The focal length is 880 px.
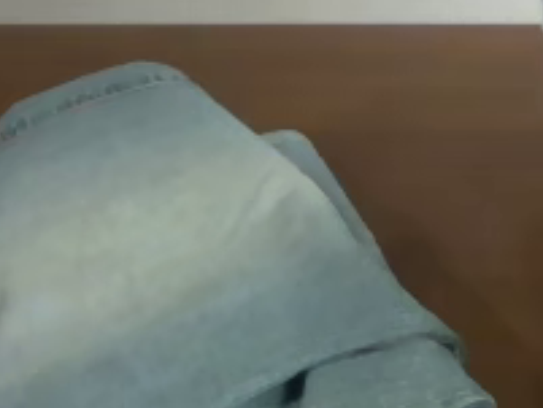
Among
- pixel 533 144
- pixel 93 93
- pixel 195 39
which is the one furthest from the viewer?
pixel 195 39

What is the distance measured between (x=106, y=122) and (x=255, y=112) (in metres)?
0.148

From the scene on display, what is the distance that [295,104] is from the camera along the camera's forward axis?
1.742ft

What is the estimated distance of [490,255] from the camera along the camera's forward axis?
0.394 m

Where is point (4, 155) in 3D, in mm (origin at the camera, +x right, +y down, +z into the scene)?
(-112, -21, 400)

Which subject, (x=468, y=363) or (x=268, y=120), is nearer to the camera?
(x=468, y=363)

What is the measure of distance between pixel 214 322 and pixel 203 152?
3.87 inches

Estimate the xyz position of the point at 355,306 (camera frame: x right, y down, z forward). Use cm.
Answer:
(2.8, 3.3, 28.9)

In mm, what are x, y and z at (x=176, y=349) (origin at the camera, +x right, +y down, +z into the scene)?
(-28, 46, 290)

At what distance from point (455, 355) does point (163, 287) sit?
0.107m

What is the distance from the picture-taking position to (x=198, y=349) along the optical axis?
0.287 metres

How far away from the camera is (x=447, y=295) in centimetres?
37.4

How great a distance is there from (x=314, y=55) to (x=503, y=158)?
175 millimetres

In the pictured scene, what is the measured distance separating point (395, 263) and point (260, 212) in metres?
0.084

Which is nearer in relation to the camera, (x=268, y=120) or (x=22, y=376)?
(x=22, y=376)

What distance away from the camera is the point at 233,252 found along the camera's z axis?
1.083ft

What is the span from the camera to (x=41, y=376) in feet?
0.981

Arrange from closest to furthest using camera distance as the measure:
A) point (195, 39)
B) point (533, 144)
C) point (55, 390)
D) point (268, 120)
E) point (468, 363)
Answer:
point (55, 390) → point (468, 363) → point (533, 144) → point (268, 120) → point (195, 39)

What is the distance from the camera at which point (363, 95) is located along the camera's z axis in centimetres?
53.3

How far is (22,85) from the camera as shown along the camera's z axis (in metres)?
0.589

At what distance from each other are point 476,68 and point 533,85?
43 millimetres

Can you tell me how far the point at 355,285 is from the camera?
0.982 ft
